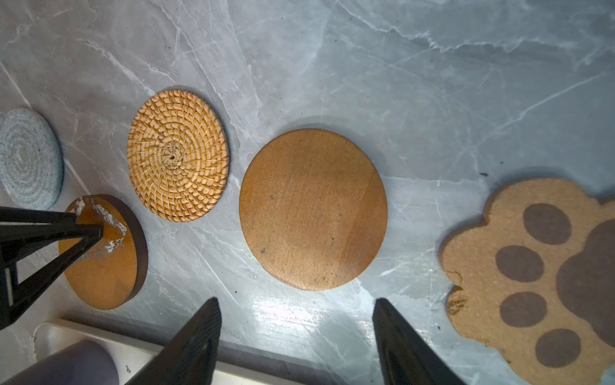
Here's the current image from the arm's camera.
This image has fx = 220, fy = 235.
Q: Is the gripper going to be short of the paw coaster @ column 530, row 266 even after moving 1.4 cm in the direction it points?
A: yes
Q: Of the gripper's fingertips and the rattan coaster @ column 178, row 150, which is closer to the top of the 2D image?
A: The rattan coaster @ column 178, row 150 is closer to the top edge than the gripper's fingertips.
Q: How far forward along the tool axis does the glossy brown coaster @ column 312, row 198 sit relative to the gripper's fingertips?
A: 7.3 cm forward.
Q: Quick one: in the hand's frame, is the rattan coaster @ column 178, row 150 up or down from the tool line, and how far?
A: It's 3.2 cm up.
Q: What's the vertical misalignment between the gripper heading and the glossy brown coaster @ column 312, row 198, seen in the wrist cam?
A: Jog 1.3 cm up.
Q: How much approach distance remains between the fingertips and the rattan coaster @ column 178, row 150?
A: 11.8 cm.
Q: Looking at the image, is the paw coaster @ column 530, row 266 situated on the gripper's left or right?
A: Right for the paw coaster @ column 530, row 266.
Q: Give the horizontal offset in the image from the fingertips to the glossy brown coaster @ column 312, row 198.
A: Looks like 0.7 cm right.
